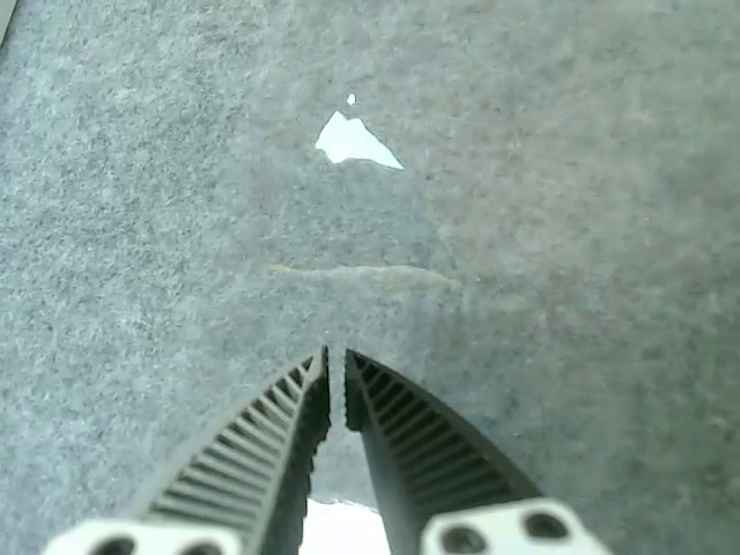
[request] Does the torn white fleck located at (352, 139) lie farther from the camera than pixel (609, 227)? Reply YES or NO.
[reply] YES
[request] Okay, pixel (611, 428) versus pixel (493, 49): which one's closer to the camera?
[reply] pixel (611, 428)
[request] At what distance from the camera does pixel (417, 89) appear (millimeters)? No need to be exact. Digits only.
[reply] 189
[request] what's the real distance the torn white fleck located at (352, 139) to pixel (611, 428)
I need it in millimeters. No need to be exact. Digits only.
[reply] 127
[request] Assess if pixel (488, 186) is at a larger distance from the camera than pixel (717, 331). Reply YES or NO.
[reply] YES
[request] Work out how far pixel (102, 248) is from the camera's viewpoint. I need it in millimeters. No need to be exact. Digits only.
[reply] 211
